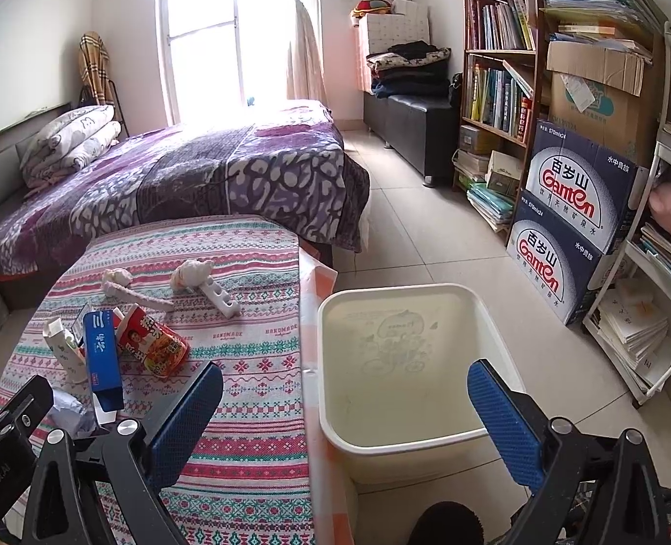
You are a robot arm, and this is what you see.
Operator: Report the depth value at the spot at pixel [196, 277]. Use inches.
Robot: 15.7 inches
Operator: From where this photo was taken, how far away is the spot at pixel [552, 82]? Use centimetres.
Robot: 53.3 centimetres
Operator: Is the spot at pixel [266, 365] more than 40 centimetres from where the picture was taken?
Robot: No
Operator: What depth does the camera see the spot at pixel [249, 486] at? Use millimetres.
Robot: 208 millimetres
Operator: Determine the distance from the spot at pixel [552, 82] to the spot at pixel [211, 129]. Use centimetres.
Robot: 125.9 centimetres
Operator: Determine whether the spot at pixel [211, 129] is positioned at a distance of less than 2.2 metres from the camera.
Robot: Yes
